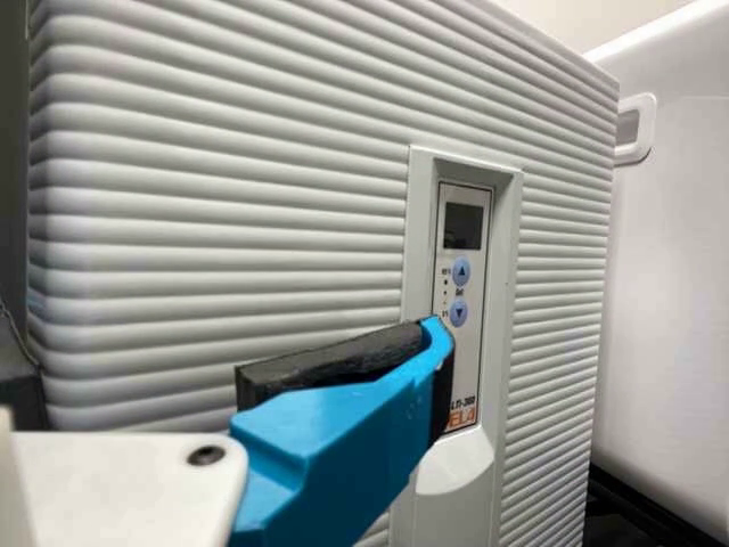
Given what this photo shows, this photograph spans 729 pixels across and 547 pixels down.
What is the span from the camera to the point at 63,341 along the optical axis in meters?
0.133

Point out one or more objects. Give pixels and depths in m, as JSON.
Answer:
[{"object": "incubator", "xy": [216, 205], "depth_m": 0.151}]

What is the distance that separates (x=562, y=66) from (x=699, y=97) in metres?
0.095

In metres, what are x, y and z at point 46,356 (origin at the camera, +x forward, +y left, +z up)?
(0.135, 0.082, -0.023)

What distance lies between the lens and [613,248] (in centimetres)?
33.7

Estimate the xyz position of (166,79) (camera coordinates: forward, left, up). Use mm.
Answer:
(140, 53, 52)

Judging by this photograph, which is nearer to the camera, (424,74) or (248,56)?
(248,56)

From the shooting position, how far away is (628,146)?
325mm

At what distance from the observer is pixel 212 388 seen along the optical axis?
0.155 meters

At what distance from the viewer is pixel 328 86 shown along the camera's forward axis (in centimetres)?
17.2

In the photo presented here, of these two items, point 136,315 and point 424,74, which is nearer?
point 136,315

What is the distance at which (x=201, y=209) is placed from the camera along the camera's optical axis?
0.486 feet

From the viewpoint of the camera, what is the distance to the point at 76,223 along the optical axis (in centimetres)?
13.1

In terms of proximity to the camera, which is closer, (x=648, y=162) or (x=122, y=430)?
(x=122, y=430)

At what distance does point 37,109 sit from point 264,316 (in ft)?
0.272

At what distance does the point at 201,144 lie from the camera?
0.147 m

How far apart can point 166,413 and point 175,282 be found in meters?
0.037

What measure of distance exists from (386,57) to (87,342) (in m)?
0.136
